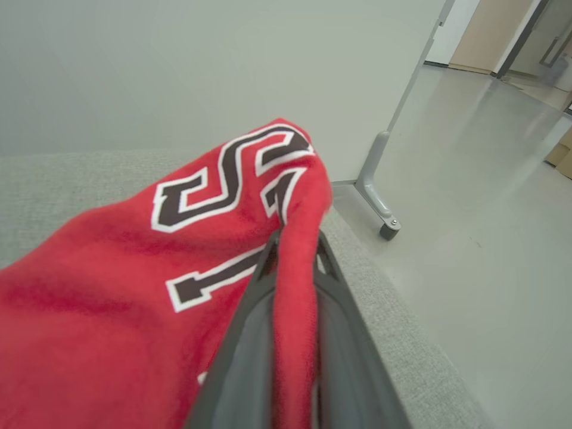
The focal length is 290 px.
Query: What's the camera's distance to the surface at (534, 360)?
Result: 61.7 centimeters
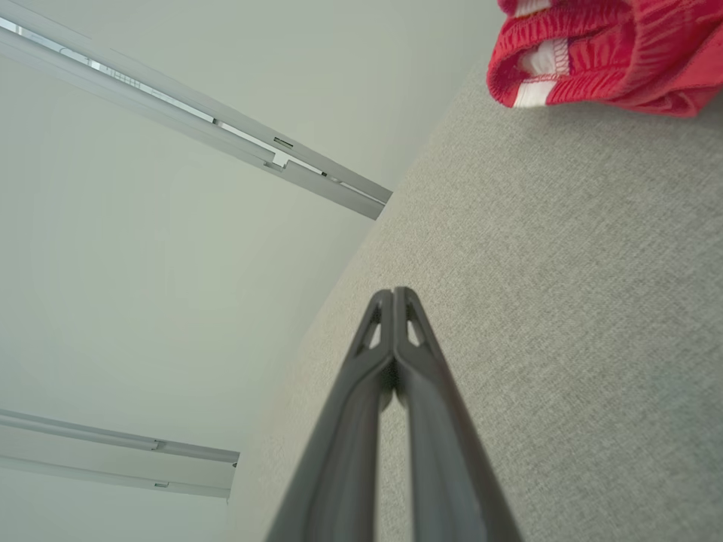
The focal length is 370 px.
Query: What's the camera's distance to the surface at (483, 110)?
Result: 29.7 centimeters
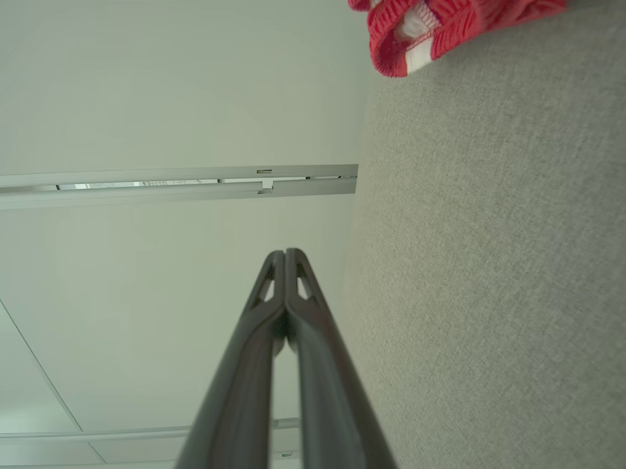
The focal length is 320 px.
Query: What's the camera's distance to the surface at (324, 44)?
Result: 62.7 centimeters
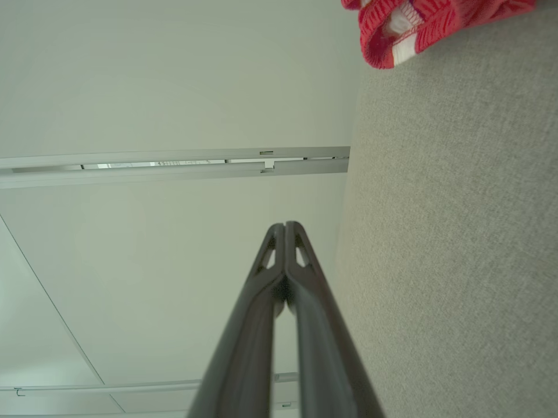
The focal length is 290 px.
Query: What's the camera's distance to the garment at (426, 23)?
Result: 17.0 centimeters
